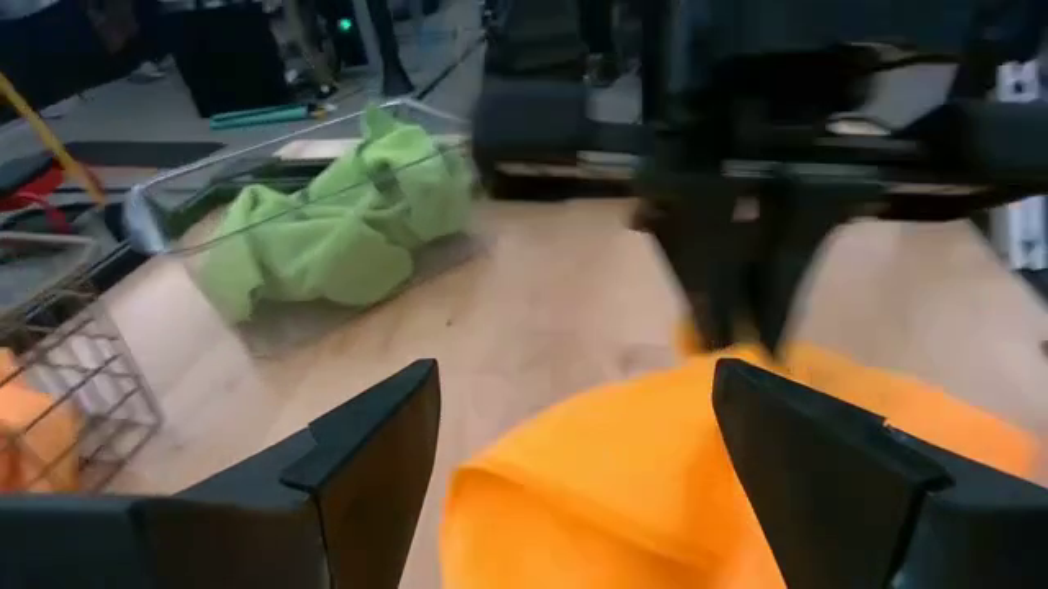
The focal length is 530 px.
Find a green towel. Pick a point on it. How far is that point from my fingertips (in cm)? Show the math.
Where the fingertips would meet: at (577, 392), depth ~ 11.0 cm
Green towel: at (344, 229), depth ~ 37.4 cm
Forward = object depth - fingertip depth = 37.4 - 11.0 = 26.4 cm
Right of the fingertips ~ -14.0 cm
Down from the fingertips ~ -6.9 cm
Total distance = sqrt(forward**2 + right**2 + down**2) = sqrt(26.4**2 + (-14.0)**2 + (-6.9)**2) = 30.7 cm
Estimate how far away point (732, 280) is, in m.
0.17
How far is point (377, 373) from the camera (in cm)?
35.7
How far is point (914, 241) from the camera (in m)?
0.40
